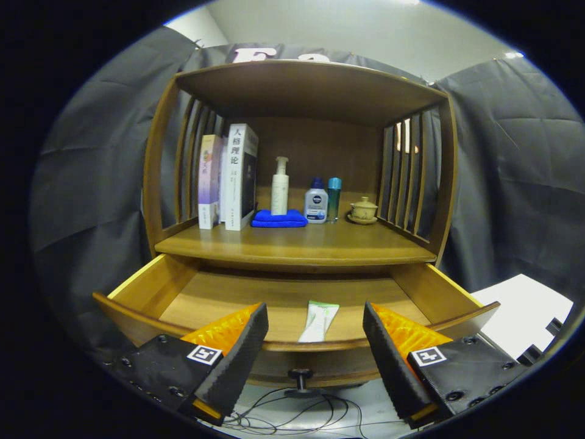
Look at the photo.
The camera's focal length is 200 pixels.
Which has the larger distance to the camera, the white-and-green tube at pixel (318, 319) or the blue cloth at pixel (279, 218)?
The blue cloth
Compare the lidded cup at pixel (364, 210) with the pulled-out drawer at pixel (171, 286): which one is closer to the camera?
The pulled-out drawer
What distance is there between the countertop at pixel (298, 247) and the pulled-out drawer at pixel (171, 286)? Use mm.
274 millimetres
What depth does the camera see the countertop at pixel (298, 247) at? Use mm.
351 millimetres
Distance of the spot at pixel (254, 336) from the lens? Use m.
0.103 metres
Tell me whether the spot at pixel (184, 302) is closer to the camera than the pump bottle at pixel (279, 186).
Yes
